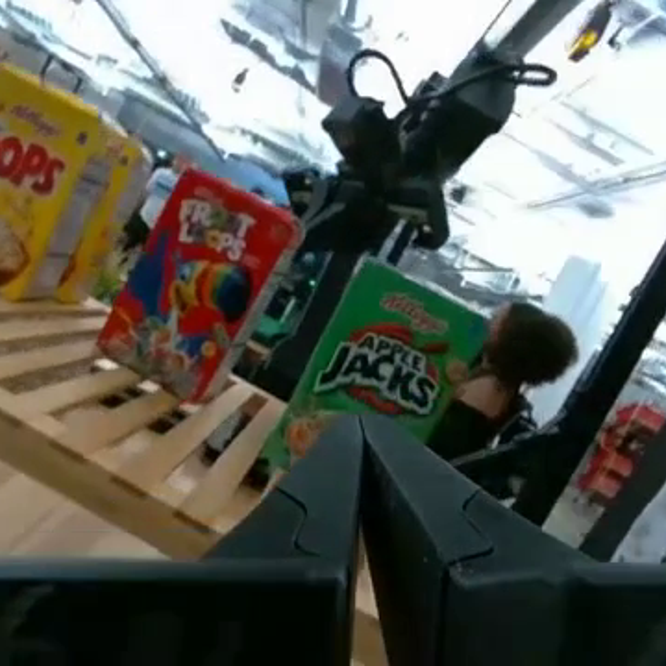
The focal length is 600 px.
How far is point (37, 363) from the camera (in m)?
0.294
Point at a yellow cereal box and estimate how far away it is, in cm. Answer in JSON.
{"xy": [23, 185], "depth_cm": 35.7}
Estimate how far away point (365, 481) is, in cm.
8.3
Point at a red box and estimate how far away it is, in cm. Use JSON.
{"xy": [213, 265], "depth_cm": 34.3}
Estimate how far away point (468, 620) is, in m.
0.055
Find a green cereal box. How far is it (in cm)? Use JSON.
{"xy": [402, 339], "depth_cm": 30.5}
